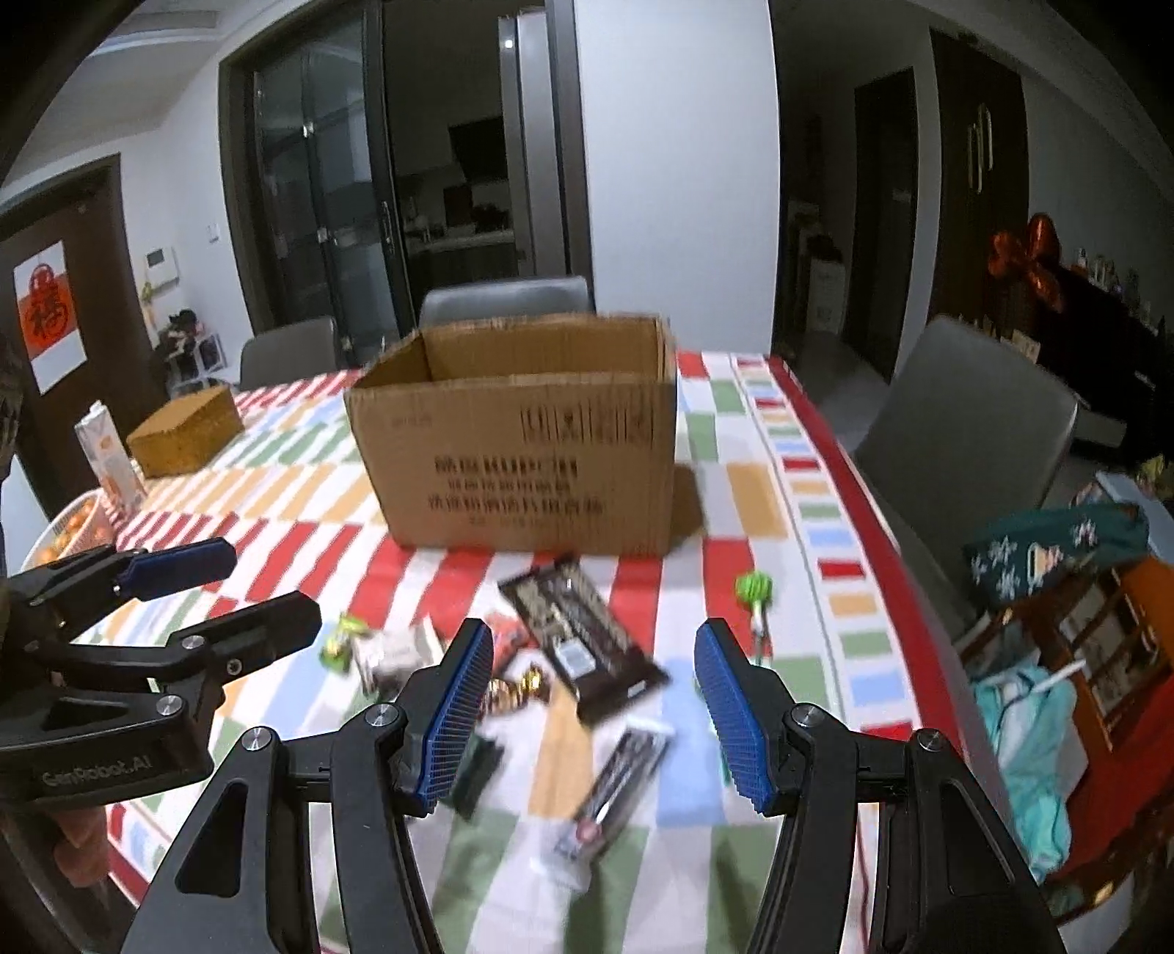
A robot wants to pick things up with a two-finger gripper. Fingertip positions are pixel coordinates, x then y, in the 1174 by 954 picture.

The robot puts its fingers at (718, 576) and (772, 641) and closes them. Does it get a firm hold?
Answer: No

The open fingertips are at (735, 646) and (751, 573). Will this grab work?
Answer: Yes

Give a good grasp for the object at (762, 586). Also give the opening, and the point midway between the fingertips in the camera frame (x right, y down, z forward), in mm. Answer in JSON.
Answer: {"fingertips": [[725, 642], [781, 578]], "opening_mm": 75, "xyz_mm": [113, 72, 296]}

